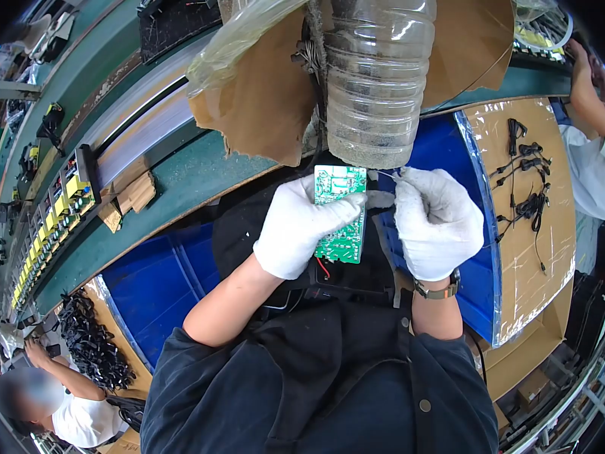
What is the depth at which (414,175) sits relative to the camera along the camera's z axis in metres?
0.151

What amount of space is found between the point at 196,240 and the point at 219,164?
57.1cm

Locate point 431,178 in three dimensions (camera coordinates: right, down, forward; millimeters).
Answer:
(92, -36, 144)

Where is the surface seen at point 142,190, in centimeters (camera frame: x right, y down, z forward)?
(-22.0, -5.5, 26.3)

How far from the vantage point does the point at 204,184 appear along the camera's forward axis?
27.6 centimetres

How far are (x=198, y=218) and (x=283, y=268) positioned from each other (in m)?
0.679

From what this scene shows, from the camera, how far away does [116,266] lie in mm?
393

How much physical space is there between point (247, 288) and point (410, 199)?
19.1 centimetres

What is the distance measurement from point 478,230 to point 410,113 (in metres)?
0.104

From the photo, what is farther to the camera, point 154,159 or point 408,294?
point 408,294

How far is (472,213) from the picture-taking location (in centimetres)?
13.8

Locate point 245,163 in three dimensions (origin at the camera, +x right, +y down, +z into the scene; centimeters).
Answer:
(-7.0, -7.9, 27.1)

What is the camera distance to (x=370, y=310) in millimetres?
301

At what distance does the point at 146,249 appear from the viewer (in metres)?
0.523

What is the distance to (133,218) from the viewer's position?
0.936 ft

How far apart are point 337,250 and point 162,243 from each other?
0.600 metres

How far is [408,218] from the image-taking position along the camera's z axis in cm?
15.9

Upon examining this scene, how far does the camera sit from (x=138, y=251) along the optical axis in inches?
19.27

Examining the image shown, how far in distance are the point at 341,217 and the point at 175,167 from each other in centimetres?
23.4

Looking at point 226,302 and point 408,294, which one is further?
point 408,294
